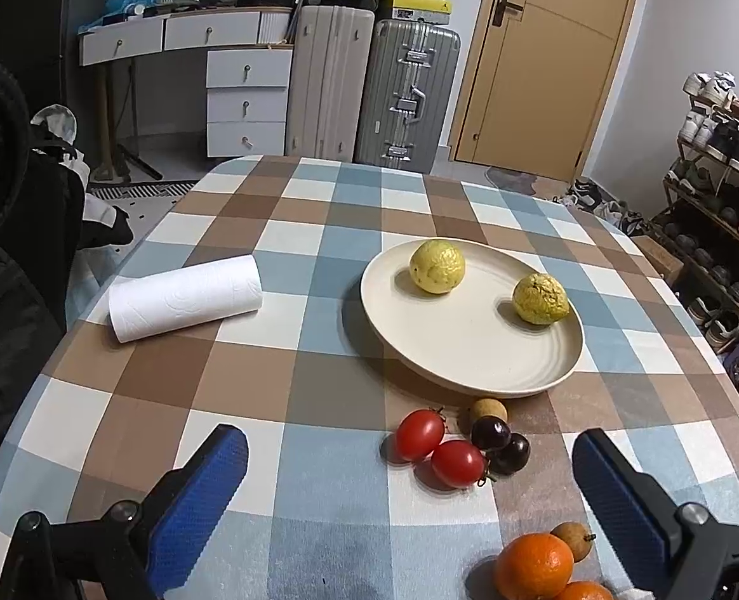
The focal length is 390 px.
- distance between the surface at [237, 569] and the surface at [444, 534]: 0.118 m.
- lens-to-surface at [533, 584] distance: 0.138 m.
- far object the surface at [444, 534] vs the surface at [237, 569]: The surface at [444, 534].
- real distance the surface at [533, 584] to the surface at [242, 598]: 0.146 m.
- the surface at [605, 465] distance from viewpoint: 0.078 m.
- the surface at [127, 149] / the surface at [448, 159] distance: 1.846 m.
- sensor-to-surface at [127, 149] distance: 1.729 m.
